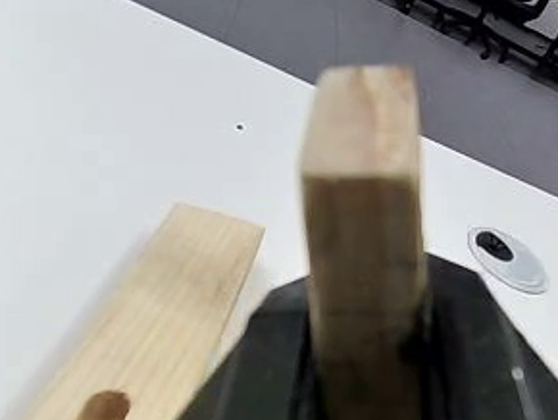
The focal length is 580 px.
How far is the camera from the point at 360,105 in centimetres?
7.3

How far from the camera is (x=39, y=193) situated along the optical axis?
0.275 metres

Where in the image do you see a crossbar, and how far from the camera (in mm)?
[362, 210], 61 mm

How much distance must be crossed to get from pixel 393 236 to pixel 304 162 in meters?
0.012

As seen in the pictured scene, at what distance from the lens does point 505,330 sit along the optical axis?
6.7cm

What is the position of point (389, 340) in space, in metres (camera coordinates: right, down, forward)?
(0.013, 0.015, 0.065)

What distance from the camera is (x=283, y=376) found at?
0.212 feet

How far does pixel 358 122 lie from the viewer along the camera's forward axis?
0.069 m

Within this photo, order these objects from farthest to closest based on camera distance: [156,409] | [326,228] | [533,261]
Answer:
[533,261]
[156,409]
[326,228]

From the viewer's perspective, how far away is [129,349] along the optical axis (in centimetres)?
18.8

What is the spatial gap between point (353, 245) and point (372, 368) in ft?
0.051

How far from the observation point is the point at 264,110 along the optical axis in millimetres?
408

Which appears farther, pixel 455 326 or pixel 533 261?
pixel 533 261

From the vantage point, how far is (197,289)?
218 millimetres

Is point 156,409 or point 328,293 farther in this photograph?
point 156,409

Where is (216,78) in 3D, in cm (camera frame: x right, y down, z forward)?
(-4.2, -9.0, 41.4)

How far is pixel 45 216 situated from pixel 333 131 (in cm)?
22.4

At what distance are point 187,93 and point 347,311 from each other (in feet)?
1.119
